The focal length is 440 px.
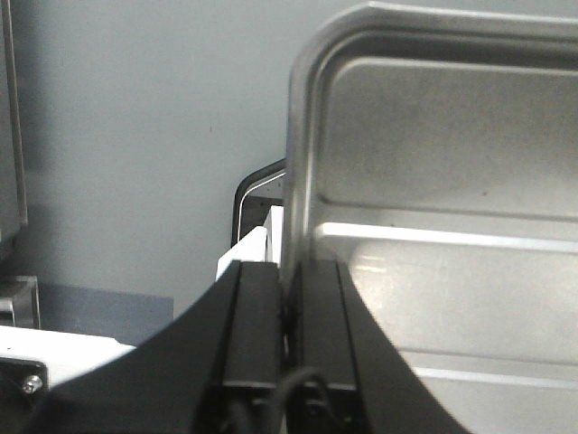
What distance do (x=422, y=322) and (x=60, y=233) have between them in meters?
1.09

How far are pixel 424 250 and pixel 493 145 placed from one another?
3.4cm

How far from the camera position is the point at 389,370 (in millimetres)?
78

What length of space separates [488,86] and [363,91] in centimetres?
3.4

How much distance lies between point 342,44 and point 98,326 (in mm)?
1408

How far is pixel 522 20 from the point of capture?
0.376ft

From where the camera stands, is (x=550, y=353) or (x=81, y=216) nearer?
(x=550, y=353)

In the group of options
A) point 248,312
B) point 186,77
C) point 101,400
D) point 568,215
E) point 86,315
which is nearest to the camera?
point 101,400

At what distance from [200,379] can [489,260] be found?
8.5 centimetres

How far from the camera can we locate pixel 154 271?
1.05m

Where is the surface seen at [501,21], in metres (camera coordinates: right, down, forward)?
(0.057, -0.045, 0.115)

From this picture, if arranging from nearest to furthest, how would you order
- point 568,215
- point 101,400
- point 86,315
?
1. point 101,400
2. point 568,215
3. point 86,315

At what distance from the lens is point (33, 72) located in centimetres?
99.4

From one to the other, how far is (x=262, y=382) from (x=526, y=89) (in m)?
0.10

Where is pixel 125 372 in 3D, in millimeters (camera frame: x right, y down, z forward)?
(-24, 27, 70)

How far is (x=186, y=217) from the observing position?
1.00 m

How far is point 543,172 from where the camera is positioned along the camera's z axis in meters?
0.12

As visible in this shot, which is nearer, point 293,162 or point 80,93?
point 293,162

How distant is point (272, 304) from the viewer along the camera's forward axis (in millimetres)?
103

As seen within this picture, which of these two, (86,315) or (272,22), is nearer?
(272,22)

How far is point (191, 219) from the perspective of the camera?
100.4 centimetres

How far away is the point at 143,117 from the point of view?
0.93 meters

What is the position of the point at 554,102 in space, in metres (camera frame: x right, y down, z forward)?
(0.077, -0.026, 0.125)
